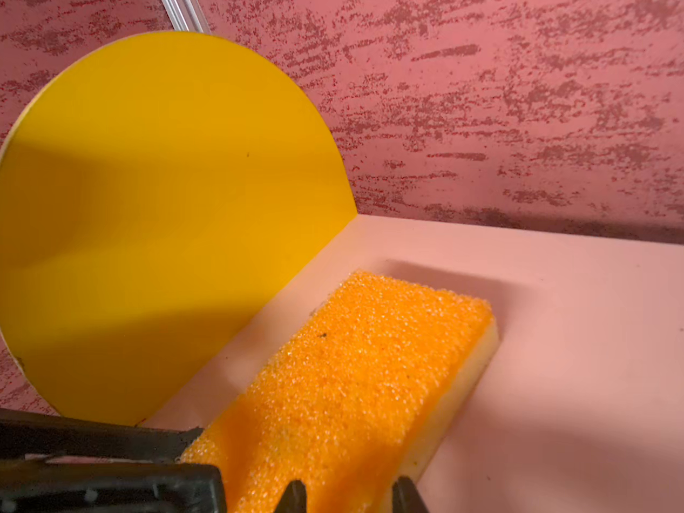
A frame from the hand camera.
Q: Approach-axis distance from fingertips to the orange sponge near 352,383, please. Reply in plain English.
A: For the fingertips to be even with the orange sponge near 352,383, the arm must advance 4.0 cm.
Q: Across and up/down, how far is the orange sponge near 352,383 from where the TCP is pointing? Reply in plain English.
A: To aim the arm at the orange sponge near 352,383, jog it 0.5 cm to the right and 0.3 cm up.
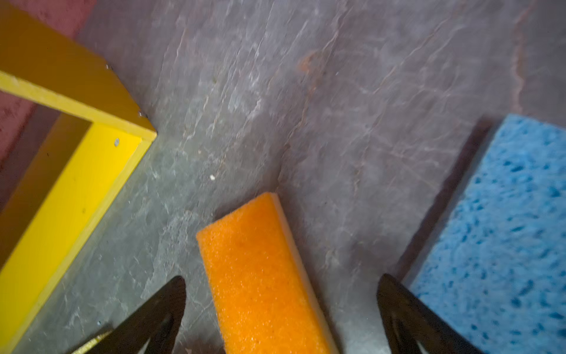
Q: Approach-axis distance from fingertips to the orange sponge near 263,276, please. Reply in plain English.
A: For the fingertips to be even with the orange sponge near 263,276, the arm must advance 2.9 cm.
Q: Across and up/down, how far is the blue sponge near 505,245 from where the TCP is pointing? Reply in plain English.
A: To aim the arm at the blue sponge near 505,245, jog it 11.2 cm to the right and 1.3 cm up.
